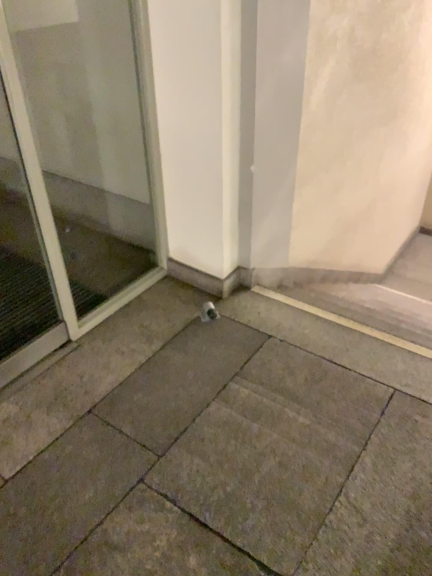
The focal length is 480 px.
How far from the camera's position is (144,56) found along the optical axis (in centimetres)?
201

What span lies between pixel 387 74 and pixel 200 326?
2528 millimetres

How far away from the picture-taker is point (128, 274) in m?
2.59

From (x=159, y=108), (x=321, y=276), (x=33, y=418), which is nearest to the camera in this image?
(x=33, y=418)

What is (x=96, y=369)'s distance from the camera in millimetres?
2018

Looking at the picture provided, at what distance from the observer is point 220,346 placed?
2127mm

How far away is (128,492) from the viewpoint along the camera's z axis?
155cm

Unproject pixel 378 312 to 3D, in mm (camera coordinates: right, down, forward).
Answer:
(884, 168, 2617)

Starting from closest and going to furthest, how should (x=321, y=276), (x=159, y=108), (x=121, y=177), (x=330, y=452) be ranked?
(x=330, y=452)
(x=159, y=108)
(x=121, y=177)
(x=321, y=276)

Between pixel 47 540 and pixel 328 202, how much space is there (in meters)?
2.64

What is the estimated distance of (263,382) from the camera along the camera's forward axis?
1.94 metres

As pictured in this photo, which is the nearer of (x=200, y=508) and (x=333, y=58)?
(x=200, y=508)

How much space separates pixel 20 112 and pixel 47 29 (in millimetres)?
862

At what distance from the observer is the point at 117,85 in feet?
7.70

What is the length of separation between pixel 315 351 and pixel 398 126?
290 cm

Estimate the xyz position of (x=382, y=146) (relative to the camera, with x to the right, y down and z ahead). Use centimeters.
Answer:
(138, -111, 396)

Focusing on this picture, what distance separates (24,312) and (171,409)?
0.97 m

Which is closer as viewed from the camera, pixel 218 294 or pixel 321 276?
pixel 218 294

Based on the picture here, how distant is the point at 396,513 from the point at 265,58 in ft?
5.66

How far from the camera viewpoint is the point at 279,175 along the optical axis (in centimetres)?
243

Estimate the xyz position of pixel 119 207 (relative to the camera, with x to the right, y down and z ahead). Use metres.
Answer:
(-0.56, -0.43, 2.80)

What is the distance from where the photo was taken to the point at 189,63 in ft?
6.25

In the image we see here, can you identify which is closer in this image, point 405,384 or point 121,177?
point 405,384
